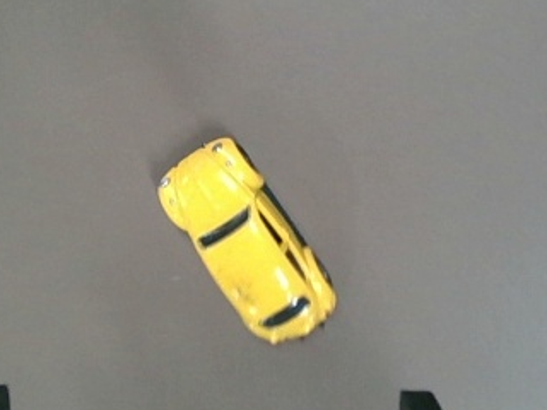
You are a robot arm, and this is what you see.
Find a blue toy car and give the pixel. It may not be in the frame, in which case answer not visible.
not visible
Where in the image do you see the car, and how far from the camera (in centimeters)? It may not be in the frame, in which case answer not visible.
(245, 240), 30.2 centimeters
